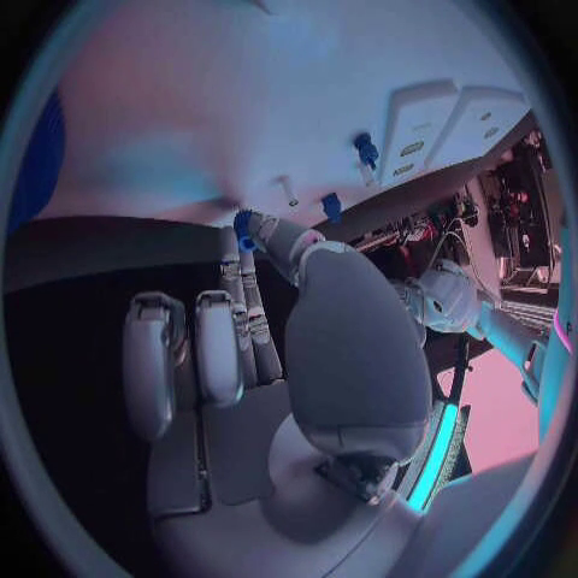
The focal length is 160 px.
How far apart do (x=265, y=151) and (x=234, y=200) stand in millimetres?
48

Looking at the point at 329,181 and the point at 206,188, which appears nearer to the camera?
the point at 206,188

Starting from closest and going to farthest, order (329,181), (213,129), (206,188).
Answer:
1. (213,129)
2. (206,188)
3. (329,181)

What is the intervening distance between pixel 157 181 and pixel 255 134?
0.06 meters

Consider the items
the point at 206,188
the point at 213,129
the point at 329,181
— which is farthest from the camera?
the point at 329,181

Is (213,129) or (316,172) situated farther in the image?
(316,172)

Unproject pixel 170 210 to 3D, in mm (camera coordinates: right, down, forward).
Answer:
(-83, -46, 96)

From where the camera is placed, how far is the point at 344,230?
0.38 metres

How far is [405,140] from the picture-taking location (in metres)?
0.09

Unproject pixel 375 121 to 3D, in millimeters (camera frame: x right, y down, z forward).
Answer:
(60, -89, 75)

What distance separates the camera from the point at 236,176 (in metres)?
0.10

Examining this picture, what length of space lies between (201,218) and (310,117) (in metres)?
0.11

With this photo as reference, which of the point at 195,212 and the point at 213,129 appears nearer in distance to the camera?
the point at 213,129

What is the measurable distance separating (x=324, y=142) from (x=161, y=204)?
115 mm

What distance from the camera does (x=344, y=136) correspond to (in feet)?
0.29

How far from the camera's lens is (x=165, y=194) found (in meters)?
0.08

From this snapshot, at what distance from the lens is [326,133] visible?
0.272 ft

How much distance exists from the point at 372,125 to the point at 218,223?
14.5cm

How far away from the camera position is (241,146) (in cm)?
7.5

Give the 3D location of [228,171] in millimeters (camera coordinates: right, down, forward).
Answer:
(-36, -60, 89)

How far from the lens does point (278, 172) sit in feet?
0.36

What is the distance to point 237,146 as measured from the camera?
7.4 centimetres

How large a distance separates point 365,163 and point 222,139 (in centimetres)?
9.7
